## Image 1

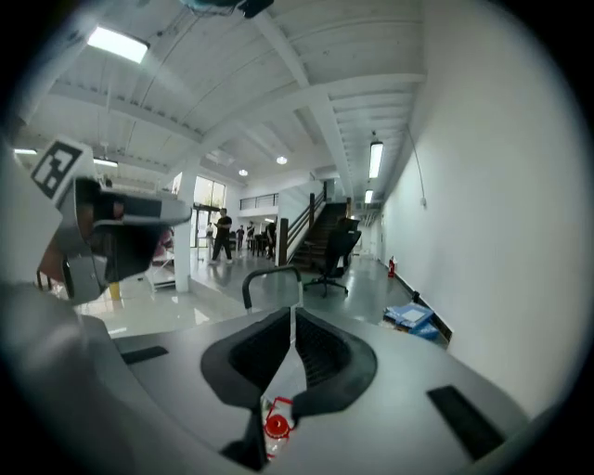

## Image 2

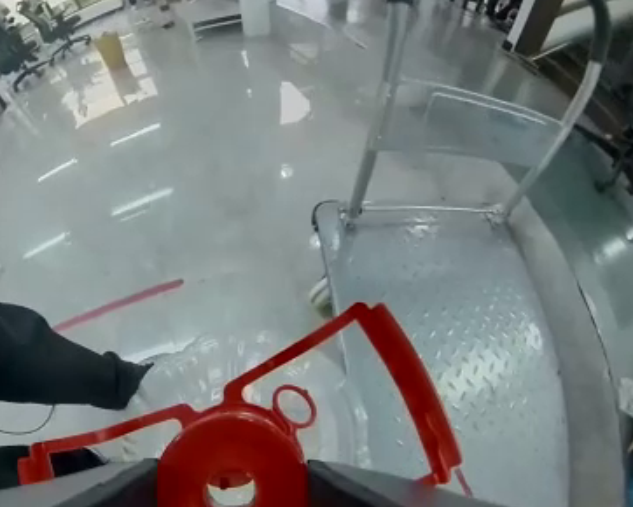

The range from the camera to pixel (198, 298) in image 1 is 1.9 m.
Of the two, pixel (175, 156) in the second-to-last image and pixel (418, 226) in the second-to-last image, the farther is pixel (175, 156) in the second-to-last image.
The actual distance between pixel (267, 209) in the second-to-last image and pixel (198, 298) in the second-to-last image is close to 3.7 m.
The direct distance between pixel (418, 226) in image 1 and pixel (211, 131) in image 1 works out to 3.4 m.
